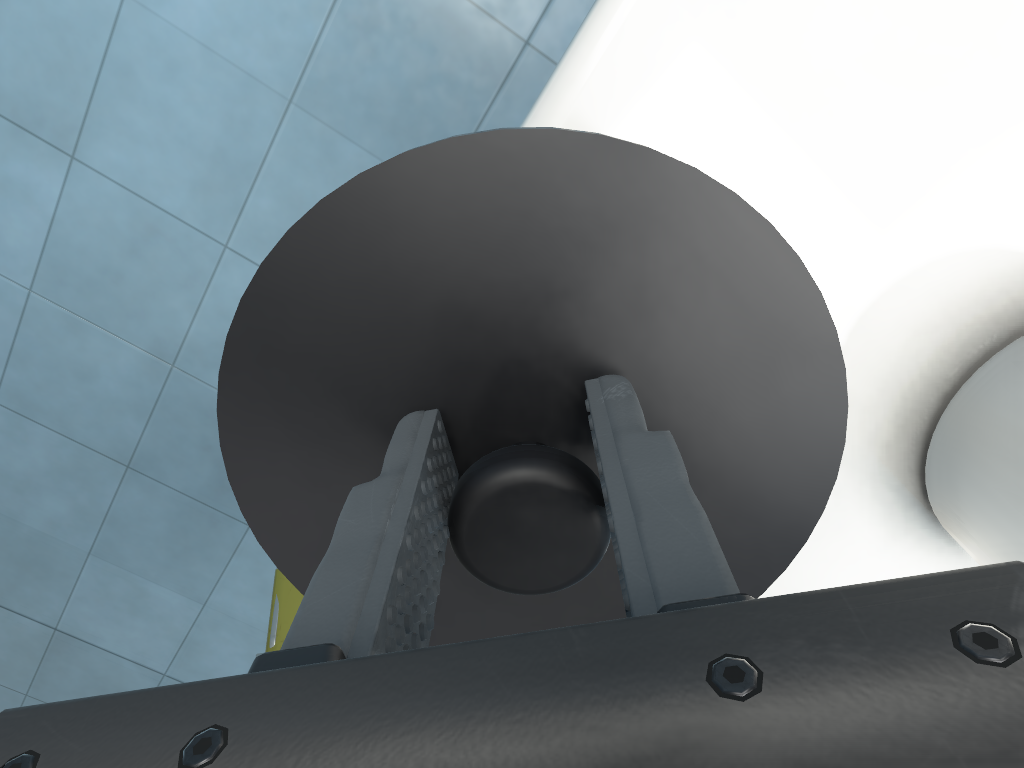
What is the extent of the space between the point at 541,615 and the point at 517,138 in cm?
12.9

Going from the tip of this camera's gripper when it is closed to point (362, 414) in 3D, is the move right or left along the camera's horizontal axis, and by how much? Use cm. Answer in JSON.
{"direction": "left", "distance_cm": 3.9}

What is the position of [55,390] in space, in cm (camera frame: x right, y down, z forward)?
(-98.3, 1.4, 133.8)

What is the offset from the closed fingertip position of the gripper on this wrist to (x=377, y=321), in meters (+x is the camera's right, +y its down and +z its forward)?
(-0.033, -0.025, -0.009)

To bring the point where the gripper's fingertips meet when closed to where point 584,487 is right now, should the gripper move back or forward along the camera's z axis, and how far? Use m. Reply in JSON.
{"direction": "back", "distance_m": 0.024}

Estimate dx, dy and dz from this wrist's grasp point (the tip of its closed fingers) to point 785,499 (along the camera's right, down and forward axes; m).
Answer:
(0.070, 0.019, 0.011)

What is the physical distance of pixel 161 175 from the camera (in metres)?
1.15

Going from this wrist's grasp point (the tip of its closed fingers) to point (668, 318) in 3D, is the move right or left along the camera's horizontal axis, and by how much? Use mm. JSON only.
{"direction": "right", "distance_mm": 34}

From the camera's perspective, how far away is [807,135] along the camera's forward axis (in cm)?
27.4

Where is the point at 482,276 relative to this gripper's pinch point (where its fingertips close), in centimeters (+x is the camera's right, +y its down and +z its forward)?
(-0.8, -3.5, -1.4)

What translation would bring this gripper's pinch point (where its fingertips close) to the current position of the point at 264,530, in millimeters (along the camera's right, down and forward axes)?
(-70, 29, 19)

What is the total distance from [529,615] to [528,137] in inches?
5.06

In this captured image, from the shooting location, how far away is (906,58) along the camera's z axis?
0.854 feet

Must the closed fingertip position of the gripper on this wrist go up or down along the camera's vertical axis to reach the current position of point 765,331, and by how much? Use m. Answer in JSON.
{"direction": "up", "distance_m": 0.023}

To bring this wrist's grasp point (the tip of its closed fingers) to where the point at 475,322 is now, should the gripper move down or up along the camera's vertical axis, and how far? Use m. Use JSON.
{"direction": "up", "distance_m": 0.025}

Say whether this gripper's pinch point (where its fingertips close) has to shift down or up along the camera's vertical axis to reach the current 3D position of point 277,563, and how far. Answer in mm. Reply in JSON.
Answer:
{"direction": "down", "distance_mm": 40}

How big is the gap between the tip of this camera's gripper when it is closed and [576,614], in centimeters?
6.4

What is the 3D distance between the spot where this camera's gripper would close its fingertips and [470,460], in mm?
15

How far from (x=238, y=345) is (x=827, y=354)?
0.459 feet

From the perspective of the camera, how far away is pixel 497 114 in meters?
1.09
